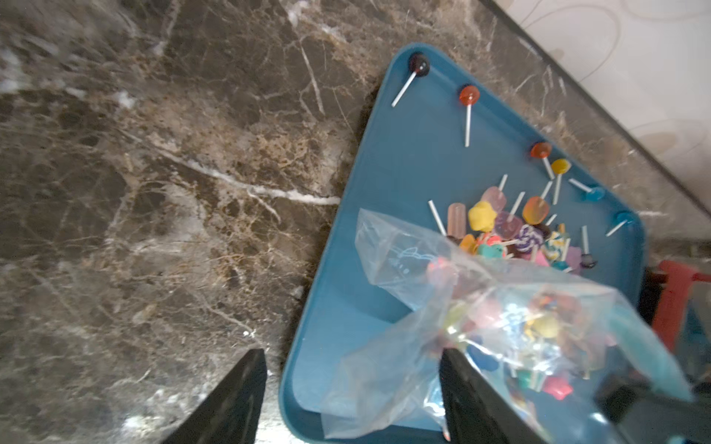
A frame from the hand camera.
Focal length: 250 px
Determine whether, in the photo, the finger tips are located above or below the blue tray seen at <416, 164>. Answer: below
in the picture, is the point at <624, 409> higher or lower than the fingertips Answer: lower
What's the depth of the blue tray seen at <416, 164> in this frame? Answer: approximately 19.1 centimeters
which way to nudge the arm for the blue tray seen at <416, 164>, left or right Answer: right
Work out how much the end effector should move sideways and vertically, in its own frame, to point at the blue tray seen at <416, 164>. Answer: right: 4.9 centimeters, up: 3.9 centimeters
